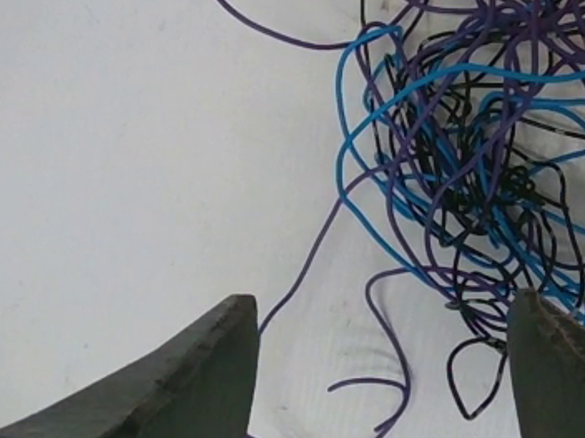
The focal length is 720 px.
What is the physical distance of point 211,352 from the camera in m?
0.112

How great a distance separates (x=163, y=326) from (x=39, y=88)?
12.3 centimetres

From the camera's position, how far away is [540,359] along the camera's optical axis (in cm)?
11.3

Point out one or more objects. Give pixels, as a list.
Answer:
- cables [497, 146]

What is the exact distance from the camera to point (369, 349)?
0.909 feet

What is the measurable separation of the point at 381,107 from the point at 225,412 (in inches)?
5.40

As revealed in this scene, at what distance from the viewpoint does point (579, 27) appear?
7.70 inches

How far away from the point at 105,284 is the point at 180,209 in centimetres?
5.5

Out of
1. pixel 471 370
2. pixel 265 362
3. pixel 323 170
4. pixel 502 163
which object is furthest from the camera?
pixel 265 362

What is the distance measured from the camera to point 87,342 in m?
0.346

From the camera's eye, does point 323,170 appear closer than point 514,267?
No

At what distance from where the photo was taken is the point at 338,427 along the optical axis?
287 mm

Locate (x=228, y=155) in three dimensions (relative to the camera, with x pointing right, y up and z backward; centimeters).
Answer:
(-2.5, 2.6, -29.9)

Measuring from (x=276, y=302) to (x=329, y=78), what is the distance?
9.2 cm

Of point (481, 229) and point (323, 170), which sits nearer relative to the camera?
point (481, 229)

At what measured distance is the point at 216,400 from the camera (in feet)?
0.378

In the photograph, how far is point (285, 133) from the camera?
285 millimetres

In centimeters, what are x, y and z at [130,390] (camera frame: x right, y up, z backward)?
(-2.1, -2.2, -9.6)
